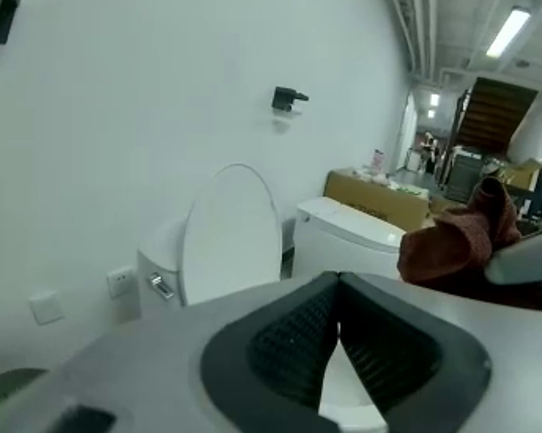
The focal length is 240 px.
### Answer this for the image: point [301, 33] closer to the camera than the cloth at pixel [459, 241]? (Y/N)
N

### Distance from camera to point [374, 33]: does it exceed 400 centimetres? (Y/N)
N

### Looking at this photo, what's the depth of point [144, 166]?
71.7 centimetres.

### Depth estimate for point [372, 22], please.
About 150.8 centimetres.

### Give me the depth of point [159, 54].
I'd estimate 58.4 centimetres.

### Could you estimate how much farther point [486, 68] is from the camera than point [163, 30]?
Roughly 178.5 centimetres.

